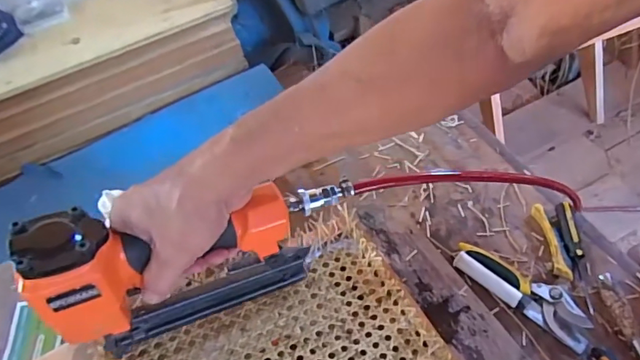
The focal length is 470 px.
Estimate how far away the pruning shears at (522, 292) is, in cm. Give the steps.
Edges: (458, 250), (592, 345)
Actual span across the view ≈ 21.0 cm
Apparent span = √((592 − 458)² + (345 − 250)²) = 164 px
Distance = focal length × actual span / apparent span = 470 × 21.0 / 164 = 60.2 cm
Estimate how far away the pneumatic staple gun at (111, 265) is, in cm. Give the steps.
Edges: (20, 295), (290, 228)
Actual span across the view ≈ 24.0 cm
Apparent span = √((290 − 20)² + (295 − 228)²) = 278 px
Distance = focal length × actual span / apparent span = 470 × 24.0 / 278 = 40.6 cm
